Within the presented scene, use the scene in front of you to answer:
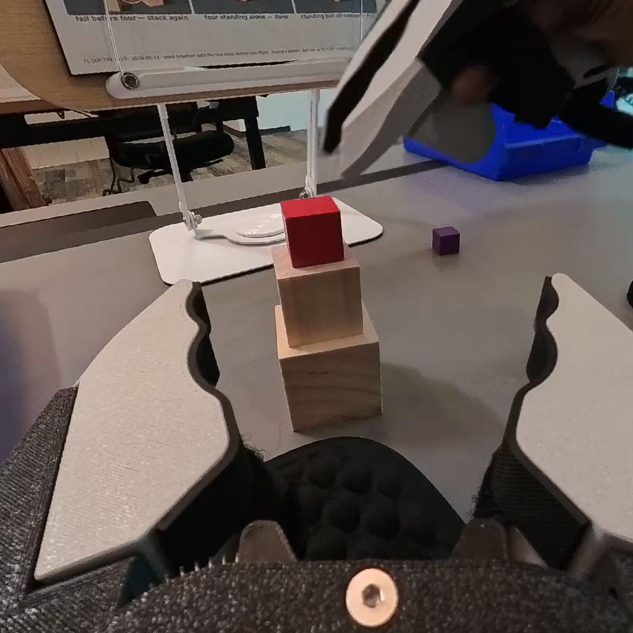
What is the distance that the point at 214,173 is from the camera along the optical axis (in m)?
3.56

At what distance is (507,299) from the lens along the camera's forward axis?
12.63 inches

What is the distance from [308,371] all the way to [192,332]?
0.12 metres

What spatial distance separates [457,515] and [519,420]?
0.12m

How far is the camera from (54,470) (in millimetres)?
77

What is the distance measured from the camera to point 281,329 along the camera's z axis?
23.2 cm

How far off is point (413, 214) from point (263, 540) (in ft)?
1.56

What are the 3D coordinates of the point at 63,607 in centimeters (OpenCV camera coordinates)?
(-3.0, 3.5, 5.9)

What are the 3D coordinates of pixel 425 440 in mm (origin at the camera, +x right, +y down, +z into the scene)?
(58, 64, 221)

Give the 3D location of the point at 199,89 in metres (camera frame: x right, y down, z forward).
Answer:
(-0.090, -0.184, 0.355)

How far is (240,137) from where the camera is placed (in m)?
4.70

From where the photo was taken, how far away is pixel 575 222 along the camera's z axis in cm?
43.0

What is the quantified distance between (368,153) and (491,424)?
153 mm

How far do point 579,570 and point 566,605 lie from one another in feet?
0.06

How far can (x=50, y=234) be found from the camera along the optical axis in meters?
0.54

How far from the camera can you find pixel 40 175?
12.829 ft

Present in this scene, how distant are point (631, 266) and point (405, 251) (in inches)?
7.92

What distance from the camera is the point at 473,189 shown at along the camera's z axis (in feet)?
1.82
